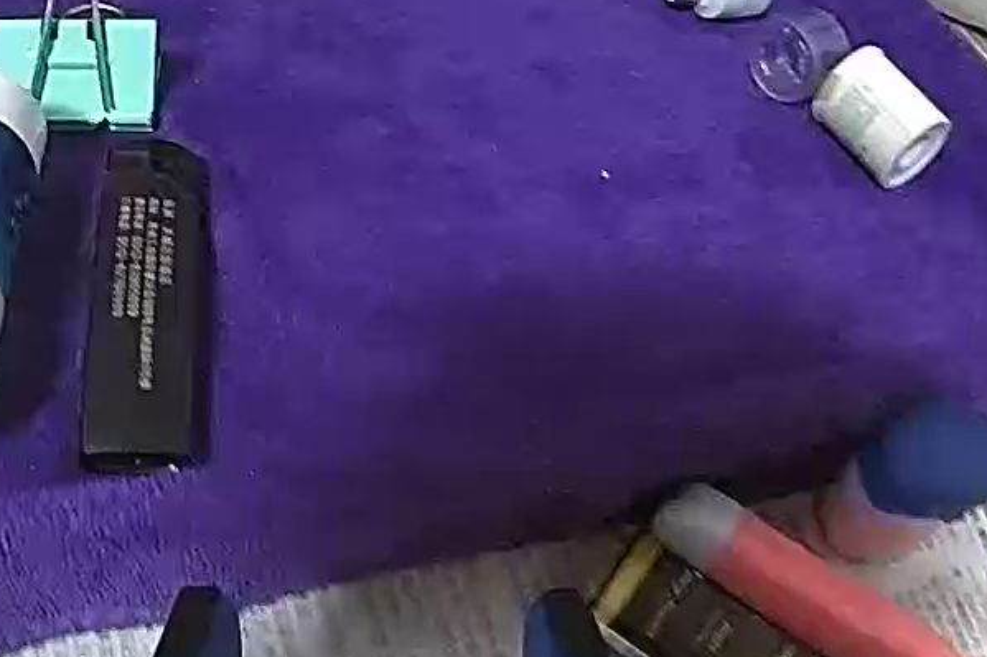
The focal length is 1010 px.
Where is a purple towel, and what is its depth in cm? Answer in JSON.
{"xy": [480, 205], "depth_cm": 23.4}
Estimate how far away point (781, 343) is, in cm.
22.4
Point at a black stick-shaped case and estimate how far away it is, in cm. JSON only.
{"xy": [149, 312], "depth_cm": 19.1}
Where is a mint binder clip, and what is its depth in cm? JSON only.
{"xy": [76, 56], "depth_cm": 22.7}
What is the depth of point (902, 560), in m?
0.200
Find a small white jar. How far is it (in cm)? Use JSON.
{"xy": [884, 114], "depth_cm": 24.9}
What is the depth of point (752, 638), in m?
0.173
